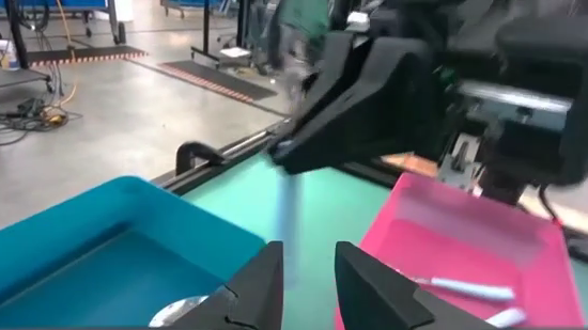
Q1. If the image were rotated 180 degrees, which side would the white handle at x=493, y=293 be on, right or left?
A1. Left.

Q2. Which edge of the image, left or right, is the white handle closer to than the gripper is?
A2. Right.

